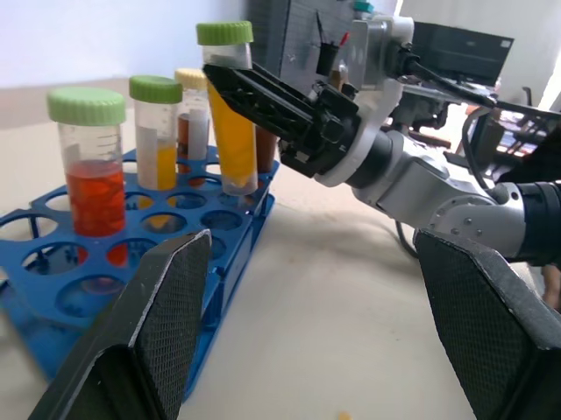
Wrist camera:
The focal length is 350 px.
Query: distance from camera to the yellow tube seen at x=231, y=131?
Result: approx. 9 in
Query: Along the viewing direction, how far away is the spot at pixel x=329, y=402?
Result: approx. 7 in
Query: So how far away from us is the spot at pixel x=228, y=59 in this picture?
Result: approx. 8 in
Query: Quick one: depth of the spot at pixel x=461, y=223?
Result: approx. 10 in
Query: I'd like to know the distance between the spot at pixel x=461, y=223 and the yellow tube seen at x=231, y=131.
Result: approx. 7 in
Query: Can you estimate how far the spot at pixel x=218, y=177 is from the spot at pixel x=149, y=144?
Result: approx. 3 in
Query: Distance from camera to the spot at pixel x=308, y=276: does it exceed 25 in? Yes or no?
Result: no
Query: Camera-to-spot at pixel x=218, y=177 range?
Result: approx. 11 in
